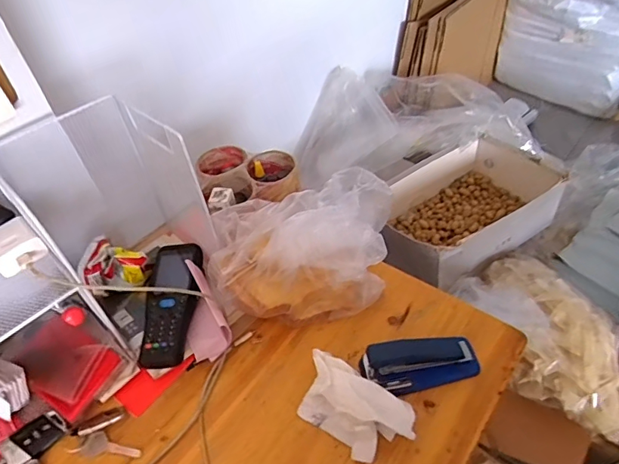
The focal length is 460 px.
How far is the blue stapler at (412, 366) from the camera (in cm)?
52.5
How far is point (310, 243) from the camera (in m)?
0.537
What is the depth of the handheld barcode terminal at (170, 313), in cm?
59.8
